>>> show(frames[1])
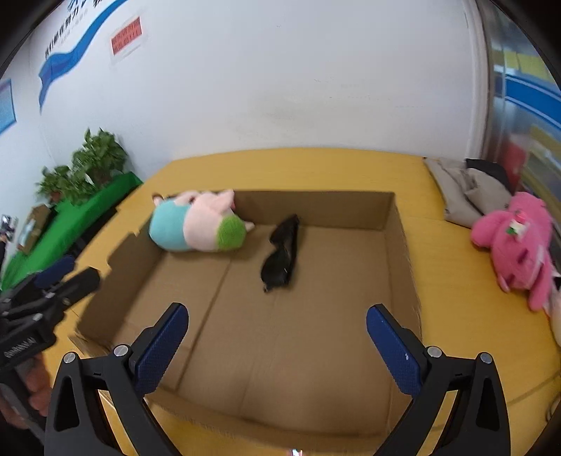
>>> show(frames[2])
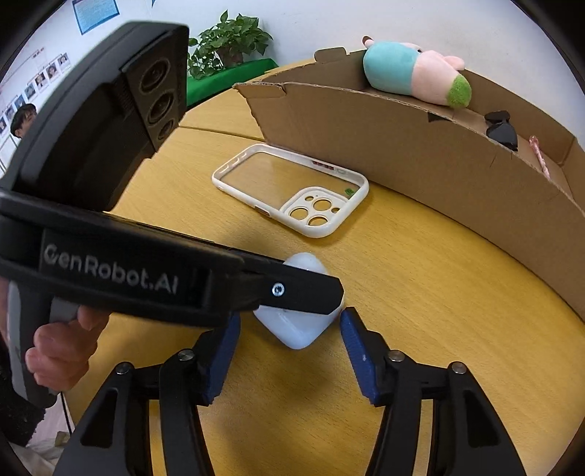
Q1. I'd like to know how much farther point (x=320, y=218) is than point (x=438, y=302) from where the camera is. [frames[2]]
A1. The front-to-back separation from point (x=438, y=302) back to point (x=320, y=218) is 5.1 cm.

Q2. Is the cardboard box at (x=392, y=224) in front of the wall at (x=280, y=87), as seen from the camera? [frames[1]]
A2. yep

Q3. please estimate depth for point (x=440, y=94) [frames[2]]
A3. Measured from the camera, point (x=440, y=94) is 21.3 cm away.

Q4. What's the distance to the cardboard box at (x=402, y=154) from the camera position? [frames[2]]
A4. The distance from the camera to the cardboard box at (x=402, y=154) comes out to 12.9 cm.

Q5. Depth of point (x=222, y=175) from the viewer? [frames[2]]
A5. The distance from the camera to point (x=222, y=175) comes out to 22.2 cm.

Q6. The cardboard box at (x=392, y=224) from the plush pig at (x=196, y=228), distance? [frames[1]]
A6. Going straight from the cardboard box at (x=392, y=224) to the plush pig at (x=196, y=228) covers 30.5 cm.

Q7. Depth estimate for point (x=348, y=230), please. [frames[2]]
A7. The z-distance from the camera to point (x=348, y=230) is 15.4 cm.

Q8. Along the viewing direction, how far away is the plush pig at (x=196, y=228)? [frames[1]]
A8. The photo places the plush pig at (x=196, y=228) at a depth of 32.1 cm.

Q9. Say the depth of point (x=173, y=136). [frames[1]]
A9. Seen from the camera, point (x=173, y=136) lies at a depth of 79.1 cm.

